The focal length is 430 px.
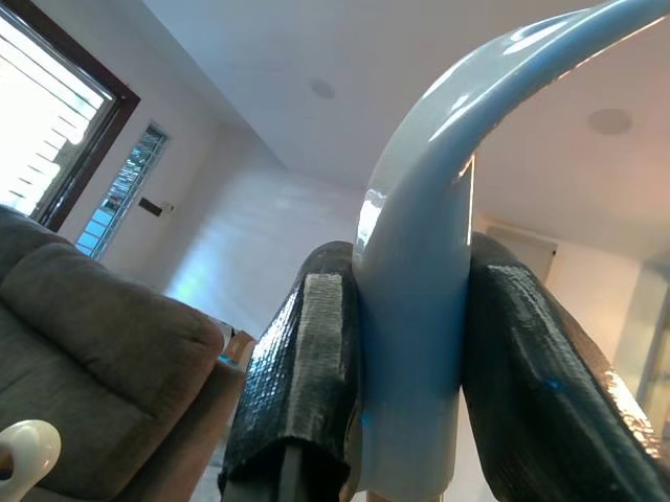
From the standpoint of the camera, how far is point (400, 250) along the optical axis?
0.069m

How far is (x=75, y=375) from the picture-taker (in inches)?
36.58

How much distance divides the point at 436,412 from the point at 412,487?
23 mm

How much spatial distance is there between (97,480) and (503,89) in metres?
1.047

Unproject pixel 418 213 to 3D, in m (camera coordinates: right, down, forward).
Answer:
(0.013, -0.005, 0.067)

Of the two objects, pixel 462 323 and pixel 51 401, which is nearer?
pixel 462 323

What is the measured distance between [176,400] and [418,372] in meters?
0.955

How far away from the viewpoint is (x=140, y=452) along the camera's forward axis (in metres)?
0.875

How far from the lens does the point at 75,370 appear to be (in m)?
0.937

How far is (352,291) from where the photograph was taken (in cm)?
7.4

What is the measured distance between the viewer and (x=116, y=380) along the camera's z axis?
2.965 feet

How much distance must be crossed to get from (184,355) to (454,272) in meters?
0.955

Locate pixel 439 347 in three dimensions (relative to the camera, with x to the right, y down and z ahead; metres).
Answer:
(0.019, 0.018, 0.075)

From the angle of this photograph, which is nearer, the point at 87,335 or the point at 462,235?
the point at 462,235

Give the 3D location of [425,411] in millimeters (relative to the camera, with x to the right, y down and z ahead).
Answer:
(18, 33, 83)

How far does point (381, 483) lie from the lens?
0.093 meters

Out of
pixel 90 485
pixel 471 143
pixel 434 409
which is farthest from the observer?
pixel 90 485

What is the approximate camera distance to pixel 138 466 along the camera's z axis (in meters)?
0.879

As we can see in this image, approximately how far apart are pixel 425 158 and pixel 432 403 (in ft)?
0.158

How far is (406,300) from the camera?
2.84 inches

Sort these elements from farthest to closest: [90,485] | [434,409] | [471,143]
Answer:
[90,485] → [434,409] → [471,143]
